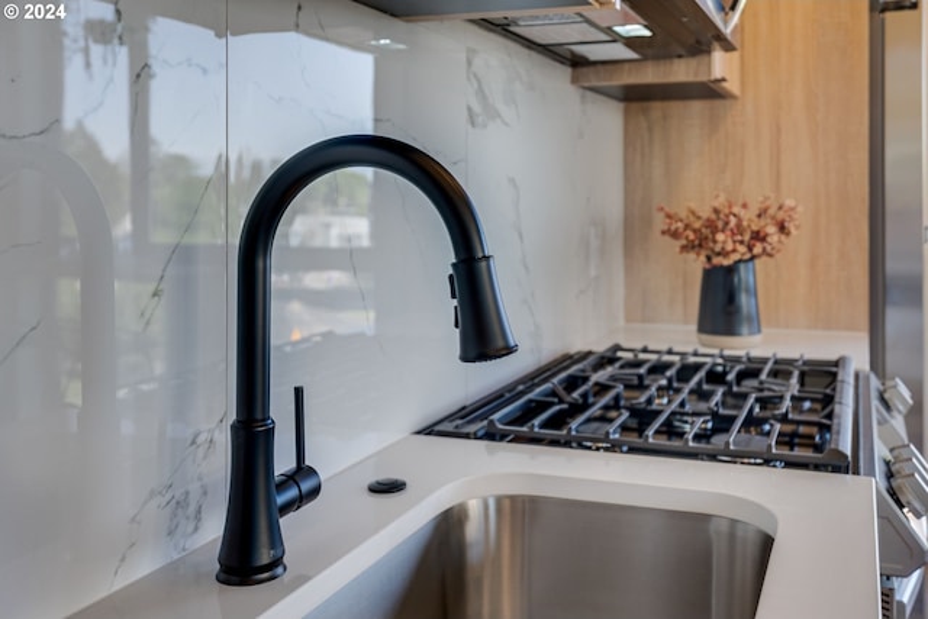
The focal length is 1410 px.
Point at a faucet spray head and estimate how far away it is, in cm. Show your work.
Location: (480, 310)
Edges: (469, 258), (489, 360)
Apparent size = √((489 − 469)² + (360 − 258)²) = 104 px
Actual size ≈ 8.8 cm
Depth = focal length × actual size / apparent size = 1410 × 8.8 / 104 = 119.3 cm
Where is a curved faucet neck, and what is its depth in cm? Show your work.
Location: (274, 213)
Edges: (237, 402), (416, 150)
Apparent size = √((416 − 237)² + (402 − 150)²) = 309 px
Actual size ≈ 26.9 cm
Depth = focal length × actual size / apparent size = 1410 × 26.9 / 309 = 122.7 cm
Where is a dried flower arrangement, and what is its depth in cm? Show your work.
Location: (732, 229)
Edges: (661, 234), (798, 225)
Apparent size = √((798 − 661)² + (234 − 225)²) = 137 px
Actual size ≈ 25.1 cm
Depth = focal length × actual size / apparent size = 1410 × 25.1 / 137 = 258.3 cm
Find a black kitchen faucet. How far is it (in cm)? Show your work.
Location: (251, 413)
Edges: (216, 579), (416, 148)
Apparent size = √((416 − 216)² + (579 − 148)²) = 475 px
Actual size ≈ 41.2 cm
Depth = focal length × actual size / apparent size = 1410 × 41.2 / 475 = 122.3 cm
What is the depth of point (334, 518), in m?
1.408
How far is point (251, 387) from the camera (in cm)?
123.4
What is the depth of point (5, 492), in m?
1.114
